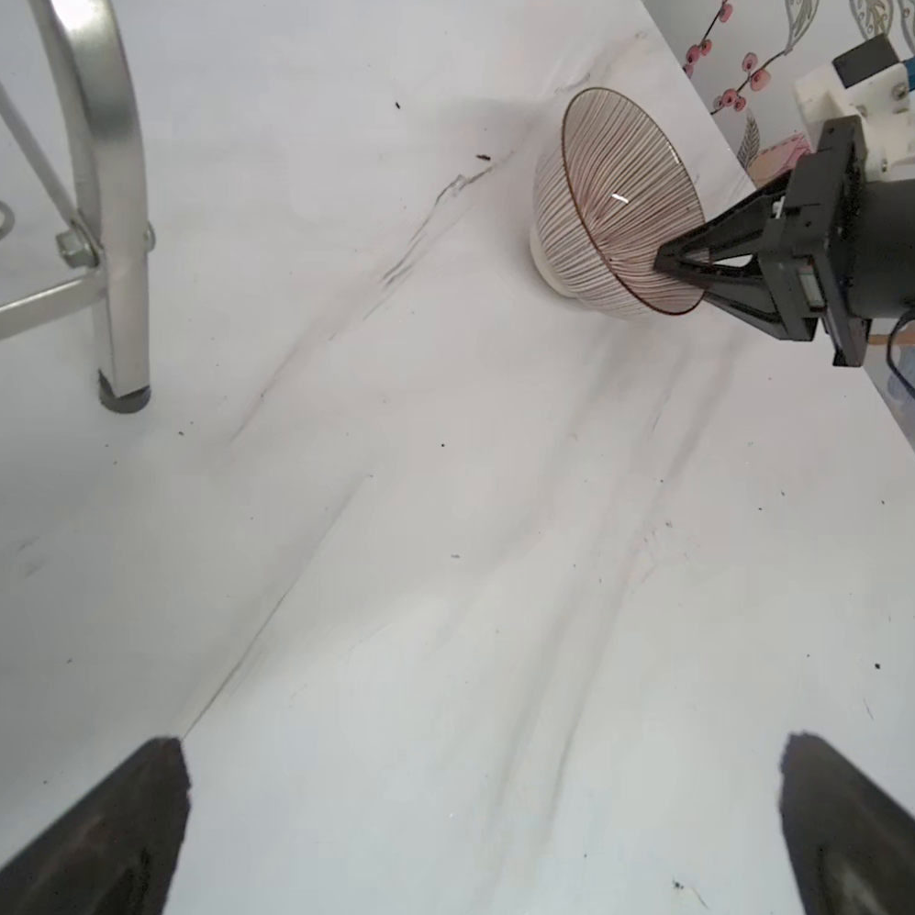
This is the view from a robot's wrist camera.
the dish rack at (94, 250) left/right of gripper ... Left
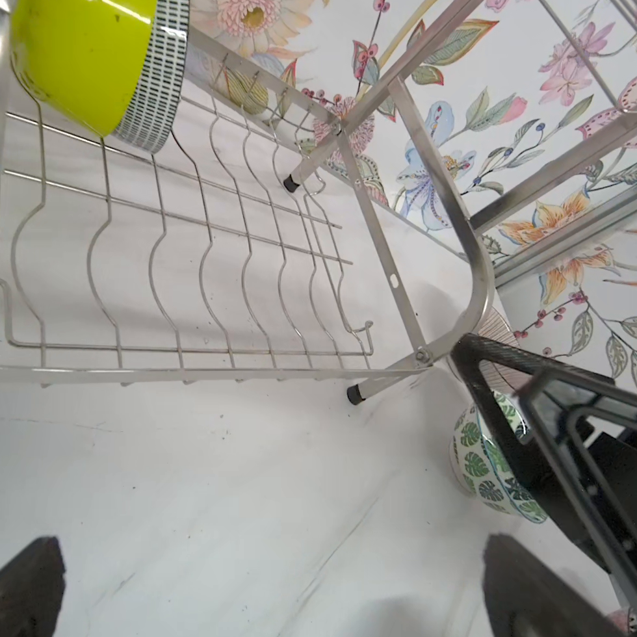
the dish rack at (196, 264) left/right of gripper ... Left
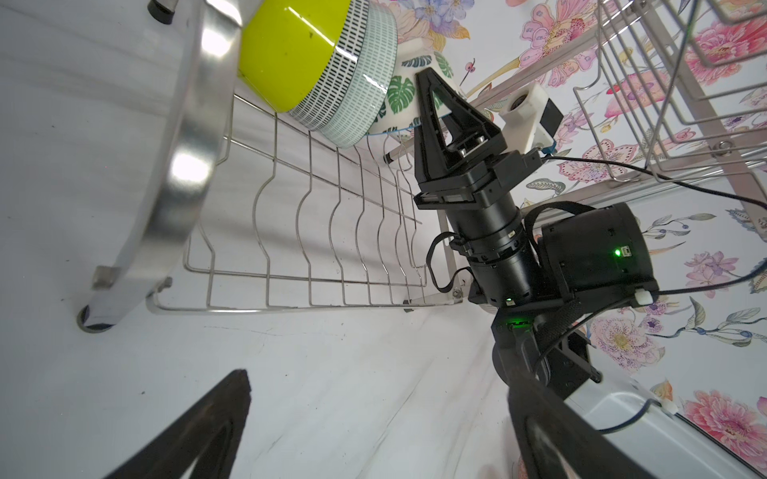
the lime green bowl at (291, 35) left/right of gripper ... Left
